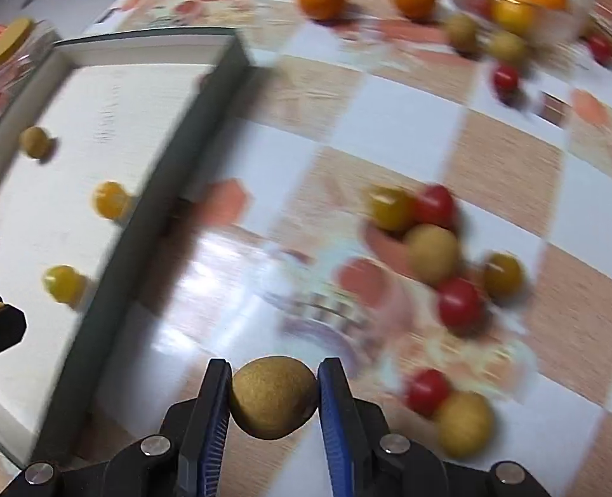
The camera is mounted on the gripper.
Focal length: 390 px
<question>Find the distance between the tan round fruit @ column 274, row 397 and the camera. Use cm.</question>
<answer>Around 10.6 centimeters.</answer>
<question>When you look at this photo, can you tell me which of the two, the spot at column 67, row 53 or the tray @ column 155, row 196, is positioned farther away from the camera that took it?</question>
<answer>The spot at column 67, row 53.</answer>
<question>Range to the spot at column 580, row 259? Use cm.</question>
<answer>Around 16.7 centimeters.</answer>
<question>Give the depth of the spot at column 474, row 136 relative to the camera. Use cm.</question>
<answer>Around 20.2 centimeters.</answer>
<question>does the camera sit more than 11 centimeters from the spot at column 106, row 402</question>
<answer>Yes.</answer>
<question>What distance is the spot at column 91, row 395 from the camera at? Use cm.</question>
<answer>Around 18.0 centimeters.</answer>
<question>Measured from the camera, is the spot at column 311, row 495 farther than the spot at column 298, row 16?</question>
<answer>No.</answer>
